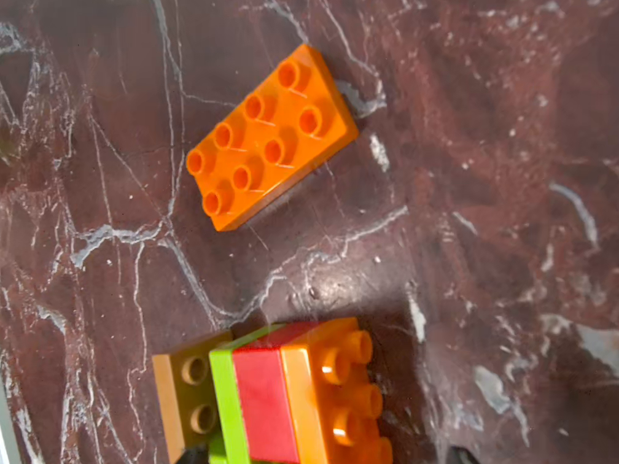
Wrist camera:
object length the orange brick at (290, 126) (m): 0.06
